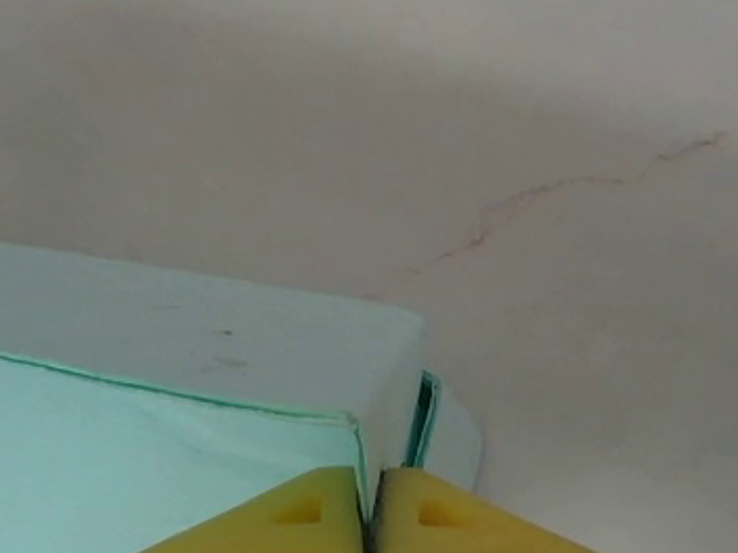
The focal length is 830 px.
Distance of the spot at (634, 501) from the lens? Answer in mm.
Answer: 193 mm.
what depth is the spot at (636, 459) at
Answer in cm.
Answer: 19.5 cm.
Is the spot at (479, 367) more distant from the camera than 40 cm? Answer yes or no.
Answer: No.
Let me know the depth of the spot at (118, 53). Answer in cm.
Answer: 25.0 cm.
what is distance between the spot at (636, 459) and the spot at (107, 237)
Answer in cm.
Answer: 15.2 cm.
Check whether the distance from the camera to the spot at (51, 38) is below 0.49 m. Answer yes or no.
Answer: Yes.
